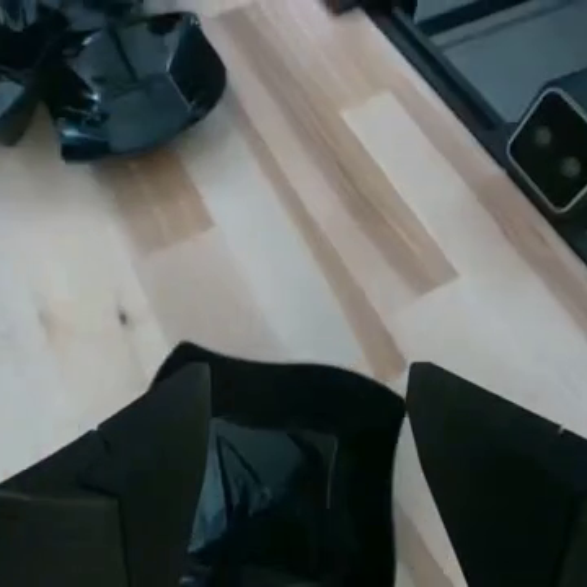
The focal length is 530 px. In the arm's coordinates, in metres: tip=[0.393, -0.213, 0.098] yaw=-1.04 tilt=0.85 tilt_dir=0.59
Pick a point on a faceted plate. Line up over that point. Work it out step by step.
Faceted plate: pixel (261, 475)
Where the gripper would land: (312, 479)
Offset right in the picture ≈ -0.019 m
Offset up in the picture ≈ 0.002 m
Picture right, in the arm's axes = (cos(yaw), sin(yaw)) = (cos(-1.04), sin(-1.04)) = (0.506, -0.862)
Picture up, in the arm's axes = (-sin(yaw), cos(yaw)) = (0.862, 0.506)
Move = offset right × picture right + offset up × picture up = -0.019 × (0.506, -0.862) + 0.002 × (0.862, 0.506) = (-0.008, 0.017) m
New position = tip + move = (0.393, -0.213) + (-0.008, 0.017) = (0.385, -0.196) m
Distance to move = √((-0.008)² + 0.017²) = 0.019 m
Already lined up (within 0.02 m)? 0.019 < 0.02, so yes
